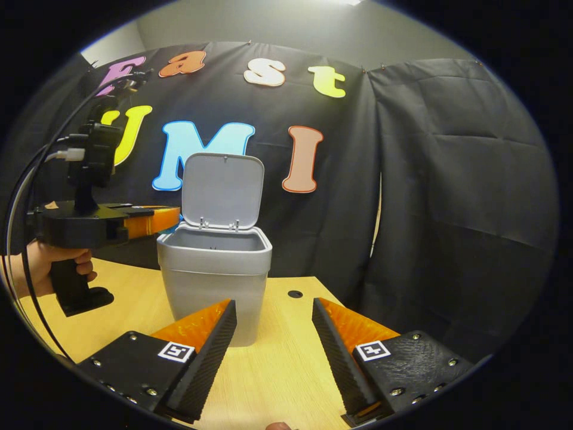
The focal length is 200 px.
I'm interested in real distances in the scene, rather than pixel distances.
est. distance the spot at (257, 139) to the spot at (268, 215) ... 331 millimetres
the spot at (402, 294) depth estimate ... 619 millimetres
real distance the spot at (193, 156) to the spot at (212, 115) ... 334 millimetres
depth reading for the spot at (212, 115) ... 579 millimetres
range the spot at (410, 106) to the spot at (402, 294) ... 916 millimetres
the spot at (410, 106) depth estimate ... 568 millimetres
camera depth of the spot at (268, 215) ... 726 millimetres
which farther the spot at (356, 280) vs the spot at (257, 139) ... the spot at (356, 280)
